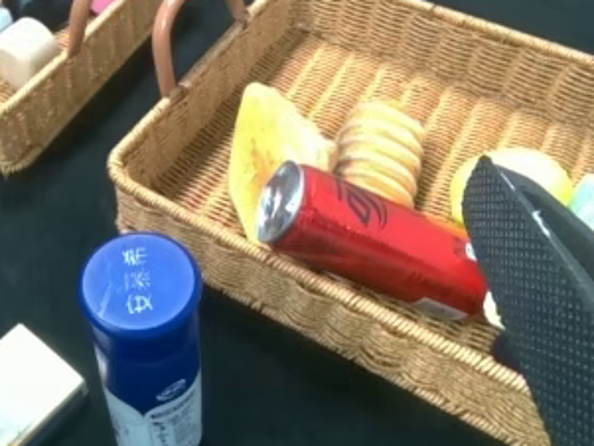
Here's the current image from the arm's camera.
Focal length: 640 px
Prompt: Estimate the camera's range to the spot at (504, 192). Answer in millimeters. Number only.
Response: 121

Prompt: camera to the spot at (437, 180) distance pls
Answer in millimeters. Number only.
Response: 531

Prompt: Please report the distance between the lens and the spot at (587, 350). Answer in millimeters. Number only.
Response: 98

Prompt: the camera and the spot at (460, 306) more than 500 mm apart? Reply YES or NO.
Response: NO

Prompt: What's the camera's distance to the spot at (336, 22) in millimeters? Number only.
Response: 607

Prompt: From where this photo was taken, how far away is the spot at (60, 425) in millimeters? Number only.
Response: 376

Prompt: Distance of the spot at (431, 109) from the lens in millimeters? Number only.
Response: 579

